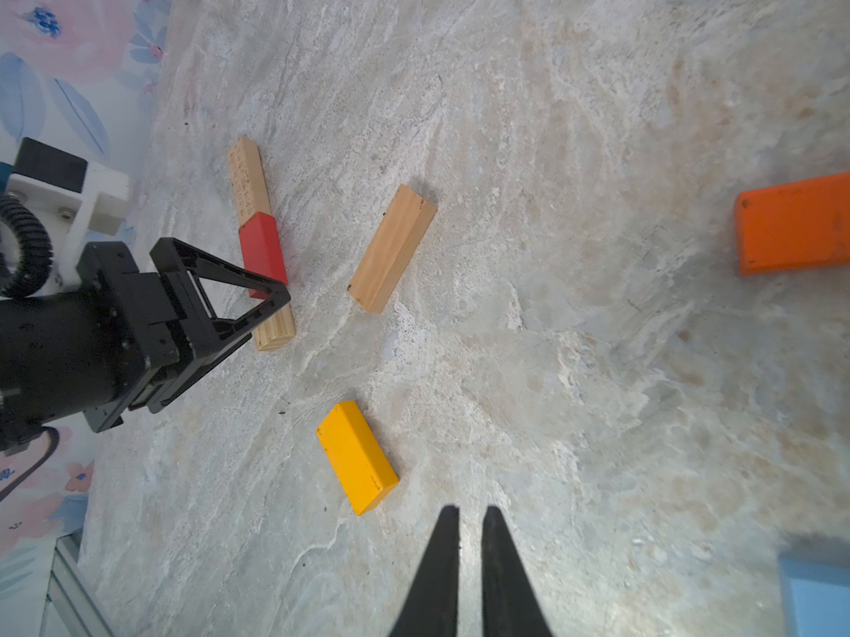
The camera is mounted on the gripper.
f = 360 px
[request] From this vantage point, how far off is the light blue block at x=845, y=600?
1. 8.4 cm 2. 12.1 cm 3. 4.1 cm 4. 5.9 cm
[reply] 2
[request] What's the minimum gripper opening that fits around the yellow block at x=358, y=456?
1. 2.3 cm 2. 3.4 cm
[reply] 2
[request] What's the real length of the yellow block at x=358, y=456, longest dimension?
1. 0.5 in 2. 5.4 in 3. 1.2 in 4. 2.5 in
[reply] 4
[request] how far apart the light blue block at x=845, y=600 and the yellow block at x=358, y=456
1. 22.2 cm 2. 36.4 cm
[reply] 1
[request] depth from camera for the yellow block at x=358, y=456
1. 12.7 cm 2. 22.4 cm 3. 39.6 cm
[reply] 2
